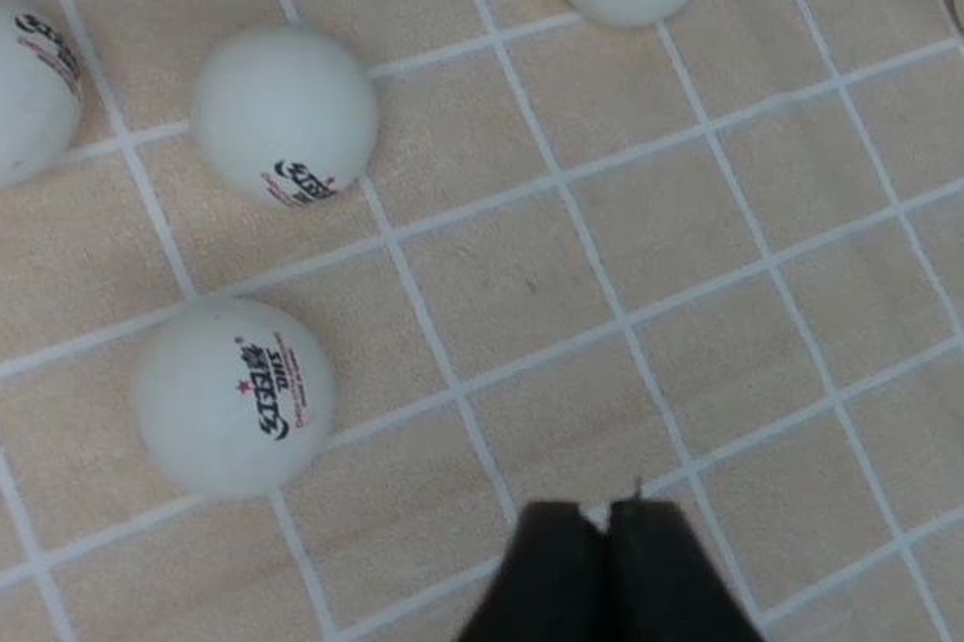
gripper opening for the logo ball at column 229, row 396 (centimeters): 4
